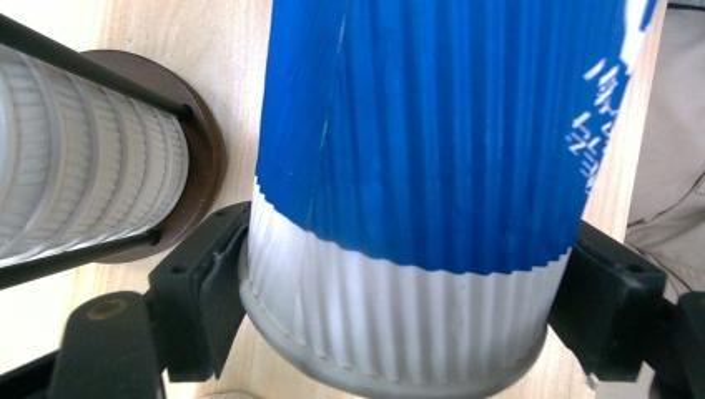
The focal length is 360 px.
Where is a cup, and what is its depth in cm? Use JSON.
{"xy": [431, 167], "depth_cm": 4.8}
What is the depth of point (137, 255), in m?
0.186
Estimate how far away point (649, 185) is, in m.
0.285
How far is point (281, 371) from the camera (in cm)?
19.6
